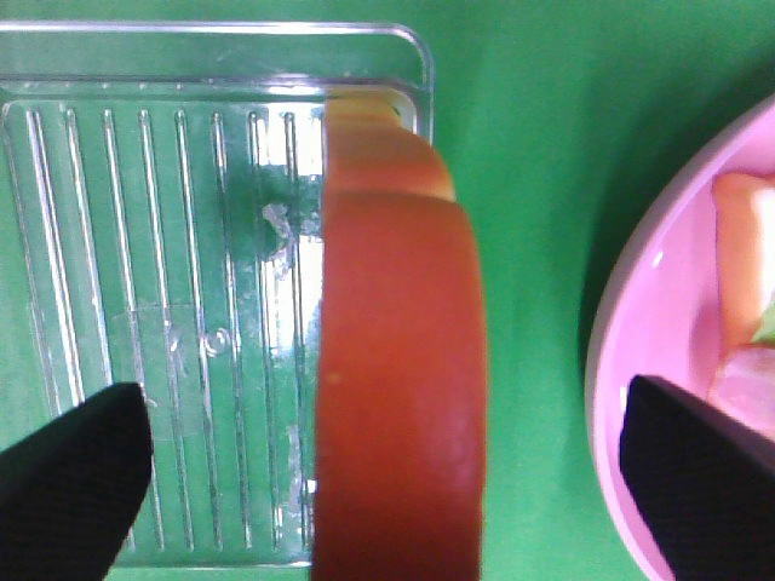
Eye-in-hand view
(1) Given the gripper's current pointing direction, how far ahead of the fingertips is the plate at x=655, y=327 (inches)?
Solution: Roughly 3.0 in ahead of the tips.
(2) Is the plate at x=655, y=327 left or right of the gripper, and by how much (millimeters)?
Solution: It comes to 91 mm right.
